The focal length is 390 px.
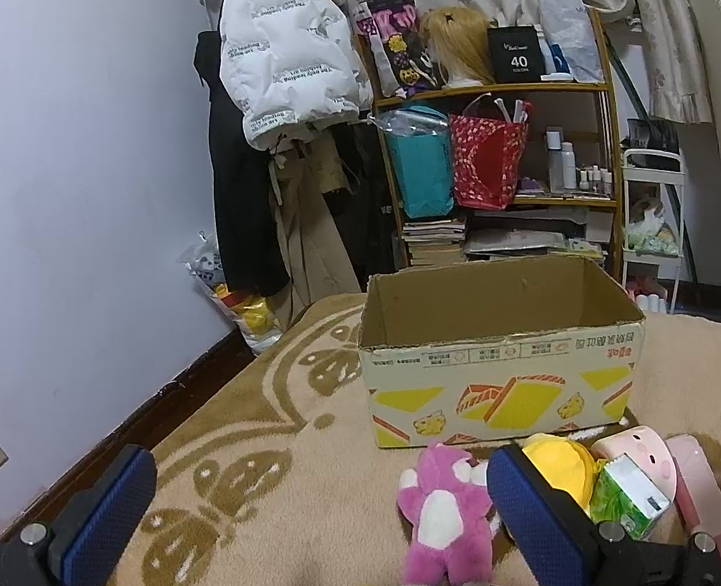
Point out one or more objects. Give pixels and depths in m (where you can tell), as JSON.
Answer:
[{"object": "long pink pack", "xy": [704, 506]}, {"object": "open cardboard box", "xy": [502, 365], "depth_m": 0.284}, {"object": "pink plush", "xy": [444, 519], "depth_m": 0.232}, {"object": "pink cube squishy", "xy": [637, 451]}, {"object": "green tissue pack", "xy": [628, 496], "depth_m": 0.170}, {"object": "yellow plush", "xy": [560, 471], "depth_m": 0.233}]

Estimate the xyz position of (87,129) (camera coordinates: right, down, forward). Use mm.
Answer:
(-773, -508, 871)

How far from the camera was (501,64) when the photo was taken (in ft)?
2.96

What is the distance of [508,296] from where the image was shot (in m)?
0.41

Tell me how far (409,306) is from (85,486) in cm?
111.0

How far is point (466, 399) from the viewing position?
30.3 centimetres

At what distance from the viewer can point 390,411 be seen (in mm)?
316

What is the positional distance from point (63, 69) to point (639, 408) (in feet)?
4.75

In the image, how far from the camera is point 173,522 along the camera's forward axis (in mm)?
298

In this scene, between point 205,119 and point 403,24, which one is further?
point 205,119

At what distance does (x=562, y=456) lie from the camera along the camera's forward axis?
24.4 centimetres

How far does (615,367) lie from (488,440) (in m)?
0.13

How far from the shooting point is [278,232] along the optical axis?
115.9 cm

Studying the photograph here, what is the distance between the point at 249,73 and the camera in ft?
2.58

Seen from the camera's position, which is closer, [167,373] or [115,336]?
[115,336]

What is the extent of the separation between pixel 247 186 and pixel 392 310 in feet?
2.59

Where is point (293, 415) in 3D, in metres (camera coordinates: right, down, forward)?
(-0.076, 0.140, 0.431)

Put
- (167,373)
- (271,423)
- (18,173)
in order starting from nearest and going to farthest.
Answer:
1. (271,423)
2. (18,173)
3. (167,373)
